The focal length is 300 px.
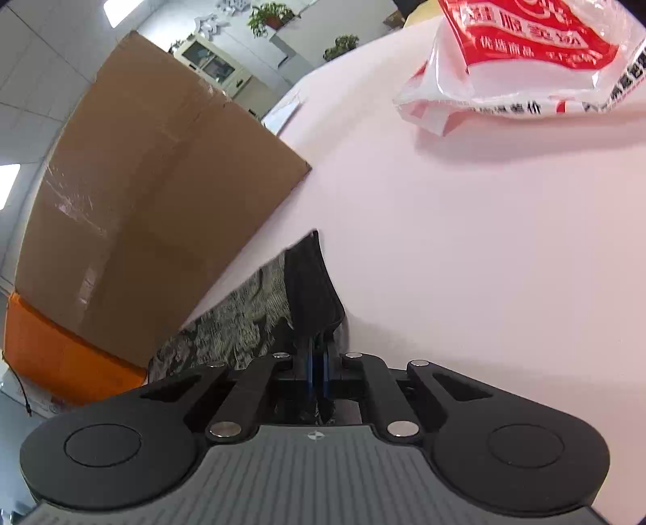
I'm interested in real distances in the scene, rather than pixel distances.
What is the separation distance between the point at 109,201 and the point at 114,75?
0.153 meters

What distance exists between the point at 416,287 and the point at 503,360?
0.058 meters

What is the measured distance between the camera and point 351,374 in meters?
0.093

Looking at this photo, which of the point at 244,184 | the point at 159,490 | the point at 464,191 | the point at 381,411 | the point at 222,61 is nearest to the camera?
the point at 159,490

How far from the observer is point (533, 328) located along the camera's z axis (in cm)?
8.7

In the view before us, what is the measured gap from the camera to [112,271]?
0.354 meters

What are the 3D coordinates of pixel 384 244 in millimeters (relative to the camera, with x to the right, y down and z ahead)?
(43, -15, 173)

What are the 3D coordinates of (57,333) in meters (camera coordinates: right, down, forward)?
(-0.430, 0.106, 0.377)

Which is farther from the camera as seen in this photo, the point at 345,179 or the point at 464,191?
the point at 345,179

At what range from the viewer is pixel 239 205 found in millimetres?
347

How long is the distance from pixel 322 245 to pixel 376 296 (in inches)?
3.16

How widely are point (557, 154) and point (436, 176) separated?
7.7 cm

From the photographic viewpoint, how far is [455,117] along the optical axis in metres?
0.180

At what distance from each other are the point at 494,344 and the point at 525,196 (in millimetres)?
71

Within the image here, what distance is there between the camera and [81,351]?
410 millimetres

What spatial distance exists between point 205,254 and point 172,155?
0.130m

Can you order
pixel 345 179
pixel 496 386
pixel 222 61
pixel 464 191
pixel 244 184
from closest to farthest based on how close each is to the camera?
pixel 496 386, pixel 464 191, pixel 345 179, pixel 244 184, pixel 222 61

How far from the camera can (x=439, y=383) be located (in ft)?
0.261

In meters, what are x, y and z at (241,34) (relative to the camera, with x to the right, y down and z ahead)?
(-0.904, -3.060, 3.017)

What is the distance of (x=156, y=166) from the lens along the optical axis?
1.001 ft

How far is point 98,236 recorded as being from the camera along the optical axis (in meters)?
0.324

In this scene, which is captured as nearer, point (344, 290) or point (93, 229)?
point (344, 290)
